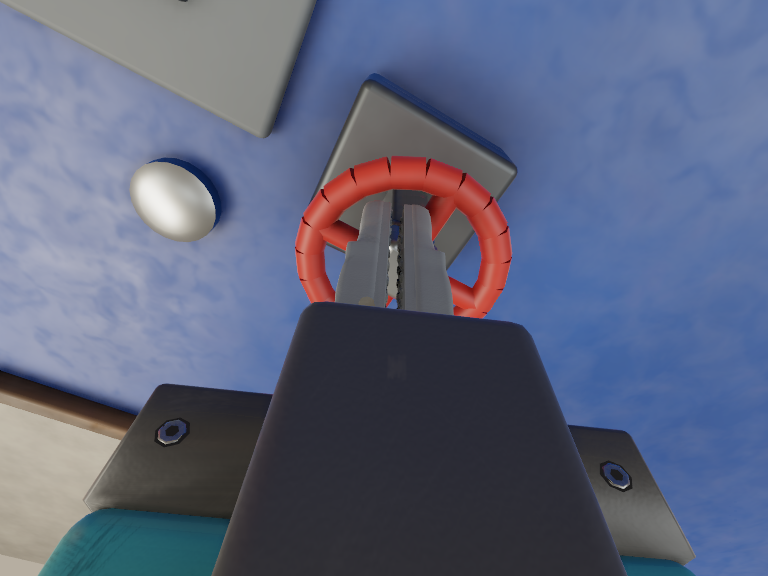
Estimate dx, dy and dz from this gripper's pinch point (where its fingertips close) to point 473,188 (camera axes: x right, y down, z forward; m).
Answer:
(0.032, -0.012, -0.008)

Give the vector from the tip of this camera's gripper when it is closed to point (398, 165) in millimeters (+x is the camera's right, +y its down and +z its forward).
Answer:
(1, -20, -12)

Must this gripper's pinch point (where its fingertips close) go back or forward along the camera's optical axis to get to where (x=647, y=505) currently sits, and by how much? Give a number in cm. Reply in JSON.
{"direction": "back", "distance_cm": 11.0}

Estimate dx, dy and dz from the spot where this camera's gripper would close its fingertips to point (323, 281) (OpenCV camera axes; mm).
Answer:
(-35, 26, 22)

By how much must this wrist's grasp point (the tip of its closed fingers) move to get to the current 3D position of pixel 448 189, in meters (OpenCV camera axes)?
(0.022, -0.011, -0.009)

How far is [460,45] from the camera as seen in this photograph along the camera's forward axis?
0.803 feet

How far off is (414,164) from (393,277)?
51 mm

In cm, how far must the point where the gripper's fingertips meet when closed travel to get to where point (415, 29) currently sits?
15.4

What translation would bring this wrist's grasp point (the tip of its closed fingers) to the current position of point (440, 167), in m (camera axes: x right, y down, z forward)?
(0.018, -0.020, -0.010)

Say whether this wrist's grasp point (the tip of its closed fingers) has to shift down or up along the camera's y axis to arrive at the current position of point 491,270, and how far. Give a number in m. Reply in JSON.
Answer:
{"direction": "down", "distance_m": 0.021}

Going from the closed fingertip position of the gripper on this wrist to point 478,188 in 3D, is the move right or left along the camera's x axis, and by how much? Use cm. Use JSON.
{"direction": "right", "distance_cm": 3.5}

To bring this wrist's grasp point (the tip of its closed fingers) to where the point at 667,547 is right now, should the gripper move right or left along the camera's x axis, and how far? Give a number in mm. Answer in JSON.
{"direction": "right", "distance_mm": 33}

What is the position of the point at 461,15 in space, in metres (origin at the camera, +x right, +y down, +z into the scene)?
(0.048, -0.168, 0.236)

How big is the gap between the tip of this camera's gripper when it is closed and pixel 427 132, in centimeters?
9.0

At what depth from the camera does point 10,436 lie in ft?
6.208

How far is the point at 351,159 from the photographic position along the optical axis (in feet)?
0.781

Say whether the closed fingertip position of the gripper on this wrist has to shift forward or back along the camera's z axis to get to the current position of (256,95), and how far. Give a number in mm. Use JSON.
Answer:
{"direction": "forward", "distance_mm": 86}

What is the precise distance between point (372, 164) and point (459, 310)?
0.278ft

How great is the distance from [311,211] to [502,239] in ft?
0.278

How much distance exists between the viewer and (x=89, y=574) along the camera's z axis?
0.042m
